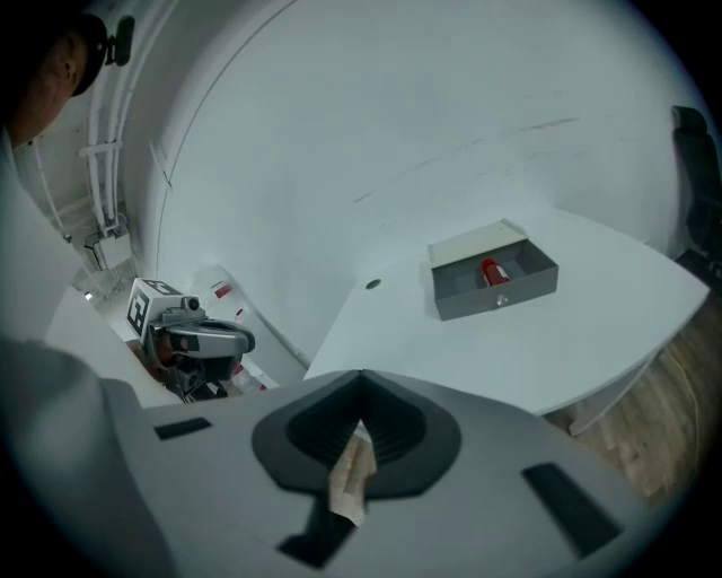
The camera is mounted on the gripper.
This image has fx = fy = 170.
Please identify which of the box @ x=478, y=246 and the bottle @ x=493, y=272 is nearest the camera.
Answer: bottle
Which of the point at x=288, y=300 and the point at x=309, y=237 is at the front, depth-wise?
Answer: point at x=309, y=237
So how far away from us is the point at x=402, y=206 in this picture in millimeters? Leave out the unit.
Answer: 573
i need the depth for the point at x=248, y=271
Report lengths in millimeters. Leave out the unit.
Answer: 972
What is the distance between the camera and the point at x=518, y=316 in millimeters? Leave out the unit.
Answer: 225
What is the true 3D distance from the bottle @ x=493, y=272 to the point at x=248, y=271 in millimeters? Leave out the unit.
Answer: 1196
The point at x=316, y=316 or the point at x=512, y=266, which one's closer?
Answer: point at x=512, y=266
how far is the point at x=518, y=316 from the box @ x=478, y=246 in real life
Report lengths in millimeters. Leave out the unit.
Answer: 190
